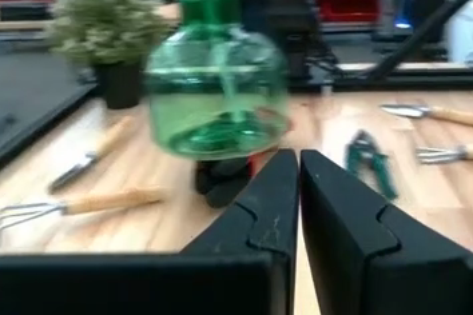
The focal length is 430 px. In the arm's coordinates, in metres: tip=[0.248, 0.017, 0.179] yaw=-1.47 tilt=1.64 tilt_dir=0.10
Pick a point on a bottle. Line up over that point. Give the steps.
Bottle: pixel (217, 67)
Going straight down, the gripper lands: below the image
Error right in the image ≈ -0.034 m
Error up in the image ≈ 0.129 m
Image right, in the arm's axes = (cos(yaw), sin(yaw)) = (cos(-1.47), sin(-1.47)) = (0.101, -0.995)
Image up, in the arm's axes = (-sin(yaw), cos(yaw)) = (0.995, 0.101)
Move = error right · image right + error up · image up = -0.034 · (0.101, -0.995) + 0.129 · (0.995, 0.101) = (0.125, 0.047) m
Goal = tip + move = (0.248, 0.017) + (0.125, 0.047) = (0.373, 0.064) m
Length of the move = √(0.125² + 0.047²) = 0.134 m
Lined up before moving (within 0.02 m)? 0.134 ≥ 0.02, so no
